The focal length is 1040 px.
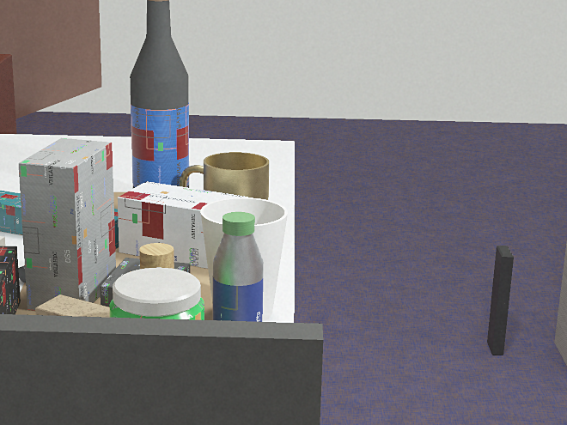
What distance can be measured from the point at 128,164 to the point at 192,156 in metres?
0.108

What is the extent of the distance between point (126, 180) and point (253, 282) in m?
0.622

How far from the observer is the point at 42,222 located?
1.052 m

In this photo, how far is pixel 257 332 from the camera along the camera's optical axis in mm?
547

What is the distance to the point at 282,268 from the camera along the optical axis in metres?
1.221

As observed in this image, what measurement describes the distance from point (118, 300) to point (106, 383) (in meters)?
0.325

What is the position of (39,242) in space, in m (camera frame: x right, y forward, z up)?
(-0.252, 1.060, -0.031)

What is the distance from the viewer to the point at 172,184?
4.442 ft

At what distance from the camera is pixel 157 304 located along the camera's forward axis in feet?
2.811

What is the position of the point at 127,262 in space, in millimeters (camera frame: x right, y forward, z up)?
(-174, 1149, -55)

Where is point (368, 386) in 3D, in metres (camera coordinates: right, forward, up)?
(0.234, 2.840, -0.477)

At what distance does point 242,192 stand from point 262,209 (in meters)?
0.182

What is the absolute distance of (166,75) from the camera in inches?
51.48

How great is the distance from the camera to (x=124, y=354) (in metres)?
0.545

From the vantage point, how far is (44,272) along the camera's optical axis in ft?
3.512

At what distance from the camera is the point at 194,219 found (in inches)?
47.16
